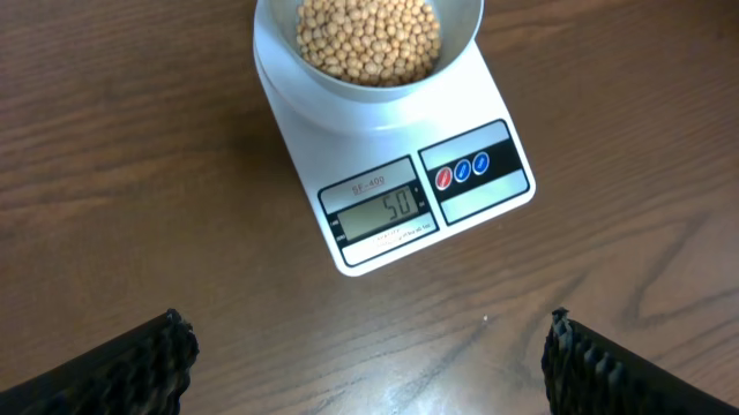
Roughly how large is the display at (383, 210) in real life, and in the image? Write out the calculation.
Actual span ≈ 5.2 cm
Opposite edges: (341, 227), (413, 199)
Span in pixels = √((413 - 341)² + (227 - 199)²) = 77 px
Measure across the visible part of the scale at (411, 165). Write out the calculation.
Actual span ≈ 15.0 cm
Opposite edges: (288, 147), (485, 66)
Span in pixels = √((485 - 288)² + (147 - 66)²) = 213 px
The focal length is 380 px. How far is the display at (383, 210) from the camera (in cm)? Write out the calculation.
Distance from the camera = focal length · actual span / span in pixels = 380 · 5.2 / 77 = 25.7 cm
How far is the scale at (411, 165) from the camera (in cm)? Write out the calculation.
Distance from the camera = focal length · actual span / span in pixels = 380 · 15.0 / 213 = 26.8 cm
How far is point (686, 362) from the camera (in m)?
0.274
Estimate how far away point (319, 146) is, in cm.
24.5
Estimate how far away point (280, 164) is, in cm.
26.6
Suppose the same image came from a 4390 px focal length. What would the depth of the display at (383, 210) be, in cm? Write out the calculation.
Distance from the camera = focal length · actual span / span in pixels = 4390 · 5.2 / 77 = 296.5 cm
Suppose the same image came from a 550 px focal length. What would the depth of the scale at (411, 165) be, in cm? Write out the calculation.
Distance from the camera = focal length · actual span / span in pixels = 550 · 15.0 / 213 = 38.7 cm
